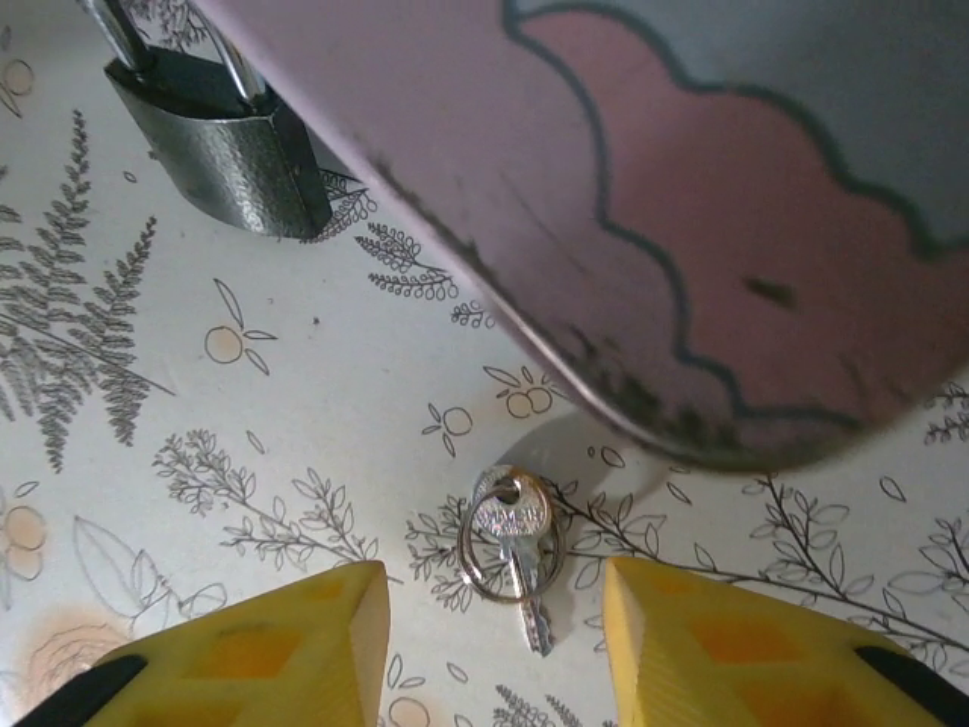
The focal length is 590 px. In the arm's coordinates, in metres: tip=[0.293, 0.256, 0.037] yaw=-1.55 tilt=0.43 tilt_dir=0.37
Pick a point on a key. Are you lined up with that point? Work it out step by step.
Key: pixel (515, 549)
Where the gripper would land: (512, 540)
Error right in the picture ≈ 0.001 m
Error up in the picture ≈ -0.001 m
Picture right, in the arm's axes = (cos(yaw), sin(yaw)) = (cos(-1.55), sin(-1.55)) = (0.021, -1.000)
Picture up, in the arm's axes = (-sin(yaw), cos(yaw)) = (1.000, 0.021)
Move = error right × picture right + error up × picture up = 0.001 × (0.021, -1.000) + (-0.001) × (1.000, 0.021) = (-0.001, -0.001) m
New position = tip + move = (0.293, 0.256) + (-0.001, -0.001) = (0.292, 0.255) m
Distance to move = √((-0.001)² + (-0.001)²) = 0.001 m
Lined up (within 0.02 m)? 0.001 < 0.02, so yes
